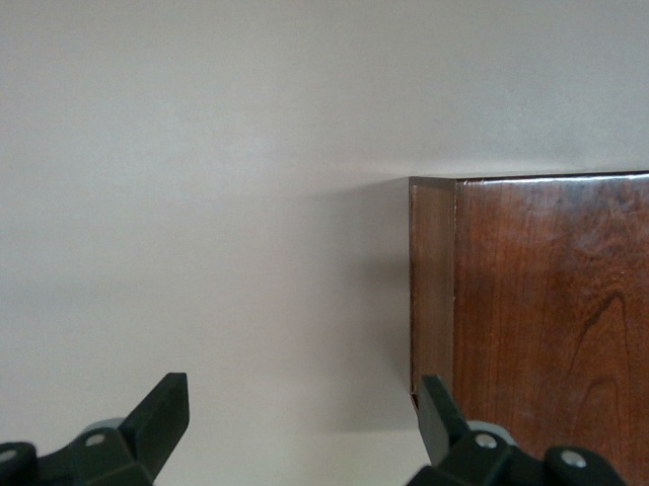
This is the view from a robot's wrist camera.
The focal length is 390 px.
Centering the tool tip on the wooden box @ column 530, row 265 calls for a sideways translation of 0.20 m right.
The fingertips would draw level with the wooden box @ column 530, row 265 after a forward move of 0.21 m.
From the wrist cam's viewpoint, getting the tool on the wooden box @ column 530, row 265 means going up.
